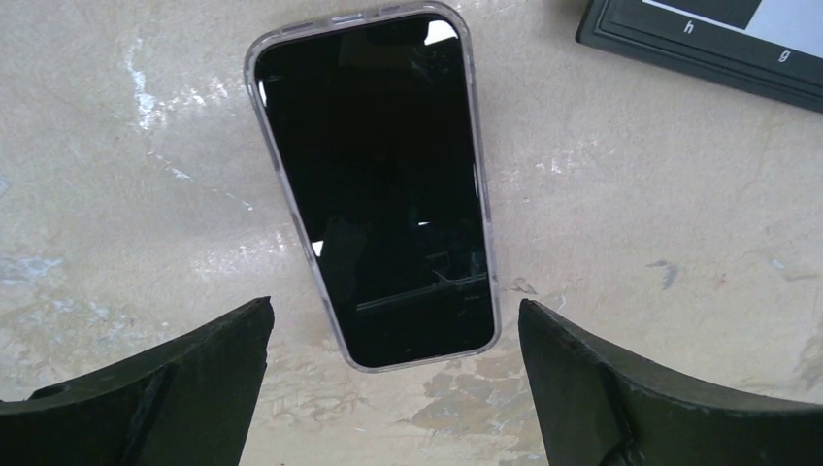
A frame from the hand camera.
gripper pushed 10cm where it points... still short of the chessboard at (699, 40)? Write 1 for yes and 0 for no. 0
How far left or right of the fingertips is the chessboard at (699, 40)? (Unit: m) 0.096 right
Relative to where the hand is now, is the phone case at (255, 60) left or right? left
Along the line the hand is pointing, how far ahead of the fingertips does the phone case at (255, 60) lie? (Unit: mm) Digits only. 53
